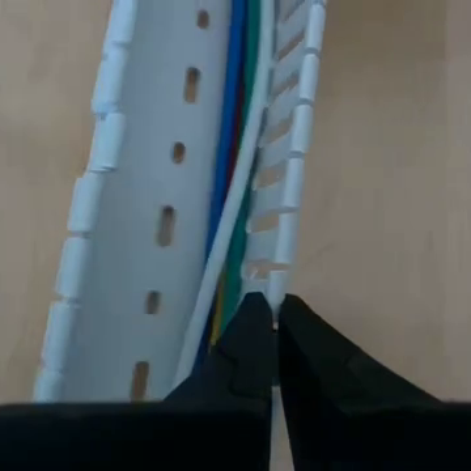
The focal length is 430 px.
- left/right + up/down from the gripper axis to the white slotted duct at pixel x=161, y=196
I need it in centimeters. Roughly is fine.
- left by 4 centimeters, then up by 2 centimeters
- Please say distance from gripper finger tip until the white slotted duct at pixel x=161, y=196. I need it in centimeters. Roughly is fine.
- 6 centimeters
